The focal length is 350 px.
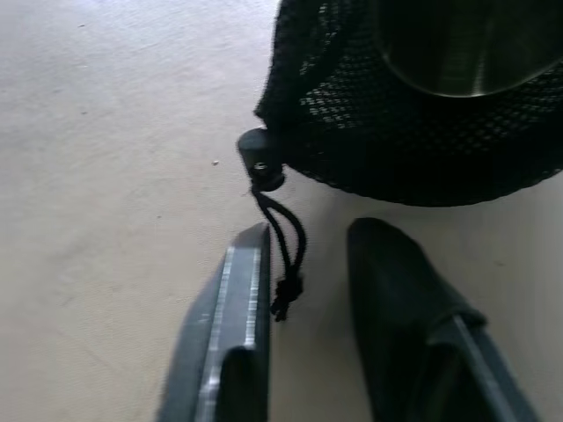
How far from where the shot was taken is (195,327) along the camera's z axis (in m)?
0.06

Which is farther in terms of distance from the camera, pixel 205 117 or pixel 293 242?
pixel 205 117

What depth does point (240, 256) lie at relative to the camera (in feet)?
0.25

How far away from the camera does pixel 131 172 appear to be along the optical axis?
0.13 metres

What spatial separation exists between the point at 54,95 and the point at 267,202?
0.13 m

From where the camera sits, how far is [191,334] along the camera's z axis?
6.0 centimetres

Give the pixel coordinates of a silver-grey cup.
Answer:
[467,43]

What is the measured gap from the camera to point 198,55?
15.9cm

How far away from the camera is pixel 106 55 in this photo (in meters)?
0.17

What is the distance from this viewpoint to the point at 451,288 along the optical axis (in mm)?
70

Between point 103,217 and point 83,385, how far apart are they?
0.180ft

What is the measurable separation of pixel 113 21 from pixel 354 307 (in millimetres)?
195

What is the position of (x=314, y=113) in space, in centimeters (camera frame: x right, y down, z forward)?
(1.0, -2.5, 9.2)

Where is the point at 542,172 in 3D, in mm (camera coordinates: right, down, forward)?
(64, -9, 83)

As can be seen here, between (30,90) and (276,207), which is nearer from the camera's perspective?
(276,207)

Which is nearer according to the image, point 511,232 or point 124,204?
point 511,232

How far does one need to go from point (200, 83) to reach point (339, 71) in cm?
7.7

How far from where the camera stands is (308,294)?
9.3 cm
